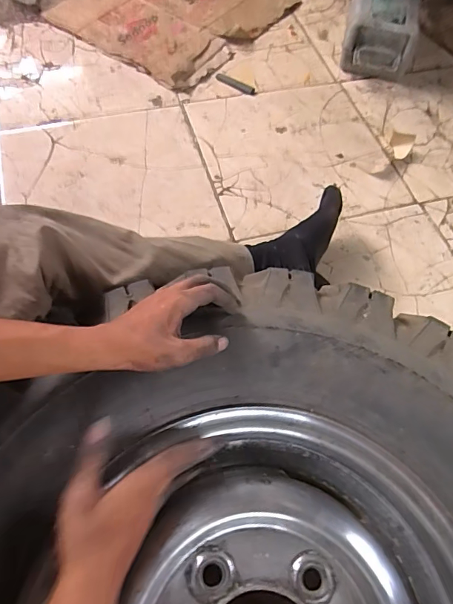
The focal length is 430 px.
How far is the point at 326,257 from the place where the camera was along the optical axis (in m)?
0.781

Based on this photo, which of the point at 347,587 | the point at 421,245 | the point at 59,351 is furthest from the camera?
the point at 421,245

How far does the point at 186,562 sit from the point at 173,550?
0.021 metres

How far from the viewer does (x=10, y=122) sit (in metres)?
0.902

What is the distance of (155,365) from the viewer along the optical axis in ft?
1.340

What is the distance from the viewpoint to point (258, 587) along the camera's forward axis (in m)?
0.420

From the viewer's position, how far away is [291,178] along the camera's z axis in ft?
2.816

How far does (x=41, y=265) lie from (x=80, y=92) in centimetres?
65.5

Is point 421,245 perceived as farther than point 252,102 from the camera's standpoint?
No

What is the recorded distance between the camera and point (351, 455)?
1.517 feet

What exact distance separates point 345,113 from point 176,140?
0.381 metres

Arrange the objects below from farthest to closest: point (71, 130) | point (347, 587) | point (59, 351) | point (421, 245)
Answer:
point (71, 130)
point (421, 245)
point (347, 587)
point (59, 351)

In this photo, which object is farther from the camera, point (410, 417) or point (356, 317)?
point (356, 317)

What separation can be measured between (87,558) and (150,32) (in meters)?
1.093

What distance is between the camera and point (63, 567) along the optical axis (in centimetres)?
35.3

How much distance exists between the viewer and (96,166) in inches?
33.40

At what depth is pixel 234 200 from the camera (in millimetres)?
831

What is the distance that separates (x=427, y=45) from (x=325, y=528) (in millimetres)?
1098

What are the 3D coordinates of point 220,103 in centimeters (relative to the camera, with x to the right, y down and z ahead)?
(-1.3, -44.2, 94.6)

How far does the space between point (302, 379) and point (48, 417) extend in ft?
0.852

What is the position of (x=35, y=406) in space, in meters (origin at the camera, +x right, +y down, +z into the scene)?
(-0.186, 0.102, 0.427)

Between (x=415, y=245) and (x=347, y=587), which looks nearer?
(x=347, y=587)

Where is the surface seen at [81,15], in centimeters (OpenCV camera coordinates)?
(-35.3, -69.7, 103.1)
